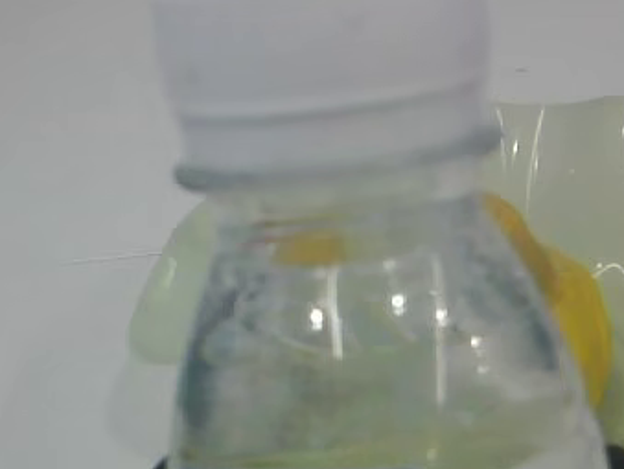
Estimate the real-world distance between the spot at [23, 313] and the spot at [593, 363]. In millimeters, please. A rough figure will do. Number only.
235

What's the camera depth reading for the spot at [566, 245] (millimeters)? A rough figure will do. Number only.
346

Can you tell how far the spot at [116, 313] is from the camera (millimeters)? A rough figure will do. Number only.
370

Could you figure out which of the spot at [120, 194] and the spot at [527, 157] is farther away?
spot at [120, 194]

